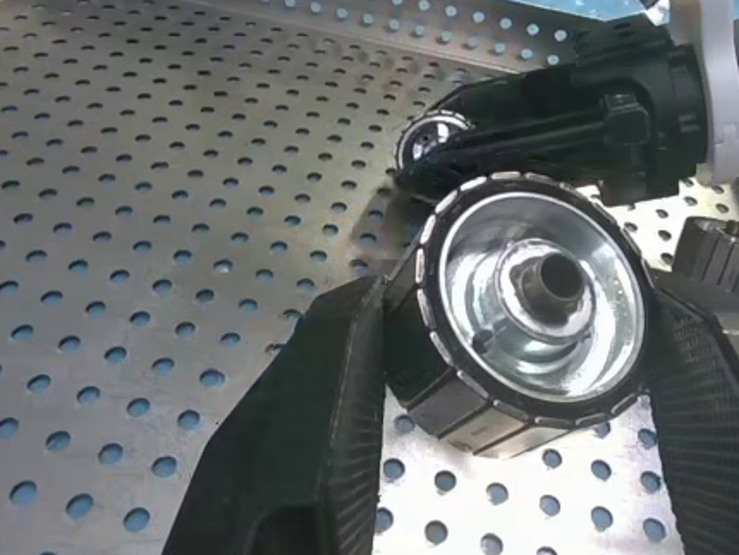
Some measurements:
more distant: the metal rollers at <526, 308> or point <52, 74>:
point <52, 74>
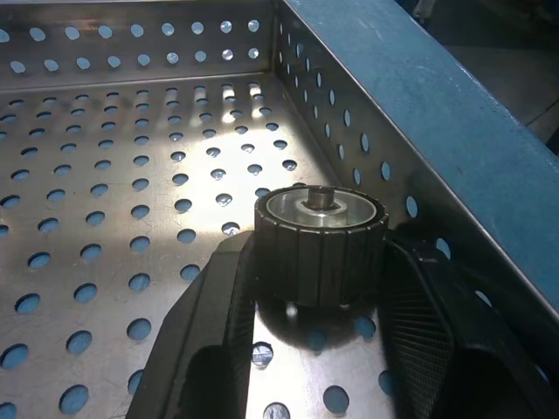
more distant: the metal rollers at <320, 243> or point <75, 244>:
point <75, 244>
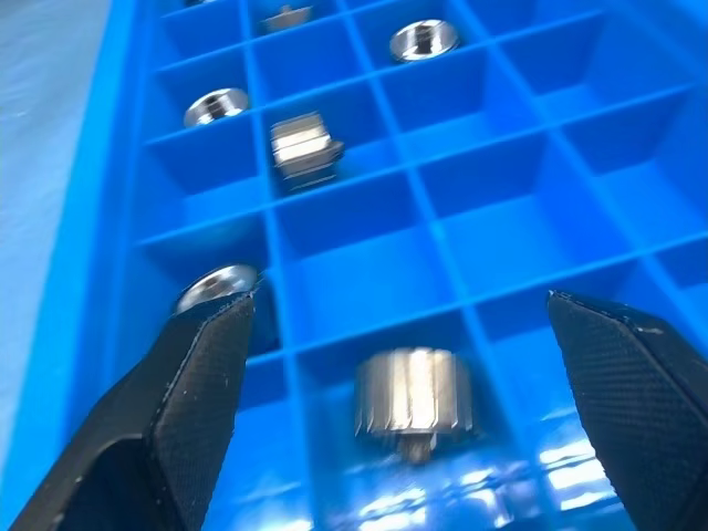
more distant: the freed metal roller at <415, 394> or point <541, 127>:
point <541, 127>
